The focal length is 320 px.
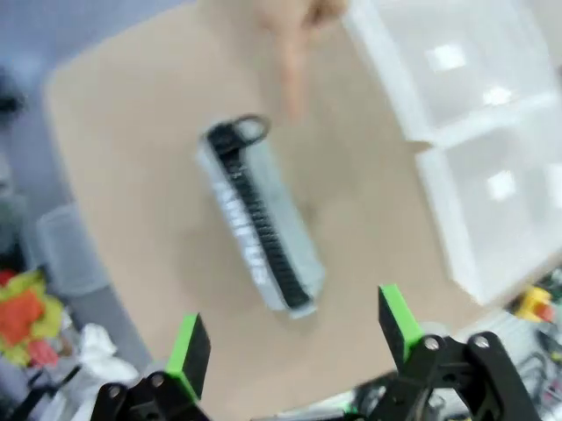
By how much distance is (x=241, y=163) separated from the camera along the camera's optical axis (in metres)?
0.287

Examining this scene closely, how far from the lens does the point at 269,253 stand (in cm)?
29.6

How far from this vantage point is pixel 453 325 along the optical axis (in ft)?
1.408

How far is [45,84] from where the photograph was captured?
331 millimetres

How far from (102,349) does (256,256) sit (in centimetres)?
130.3

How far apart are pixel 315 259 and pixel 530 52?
0.511 meters

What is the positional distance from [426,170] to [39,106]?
59.55 inches

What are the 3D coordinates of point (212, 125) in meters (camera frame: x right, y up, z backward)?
(-0.084, 0.107, -0.365)

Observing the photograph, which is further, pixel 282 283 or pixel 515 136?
pixel 515 136

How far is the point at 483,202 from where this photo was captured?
408 millimetres

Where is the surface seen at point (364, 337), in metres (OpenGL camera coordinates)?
(0.116, -0.170, -0.416)

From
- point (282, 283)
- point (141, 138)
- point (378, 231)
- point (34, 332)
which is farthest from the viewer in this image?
point (34, 332)

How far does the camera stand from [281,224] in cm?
38.4

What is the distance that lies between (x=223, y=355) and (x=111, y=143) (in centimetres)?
31.5

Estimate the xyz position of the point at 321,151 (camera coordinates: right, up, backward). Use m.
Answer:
(0.048, 0.079, -0.381)

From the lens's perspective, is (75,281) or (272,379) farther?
(75,281)

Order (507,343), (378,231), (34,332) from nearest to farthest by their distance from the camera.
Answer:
(378,231) < (507,343) < (34,332)

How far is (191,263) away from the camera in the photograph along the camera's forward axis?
1.255 feet

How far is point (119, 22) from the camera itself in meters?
1.066

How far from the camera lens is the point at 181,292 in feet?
1.266

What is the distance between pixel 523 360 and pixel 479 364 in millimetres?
858

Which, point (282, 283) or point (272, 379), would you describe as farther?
point (272, 379)

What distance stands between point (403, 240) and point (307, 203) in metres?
0.141
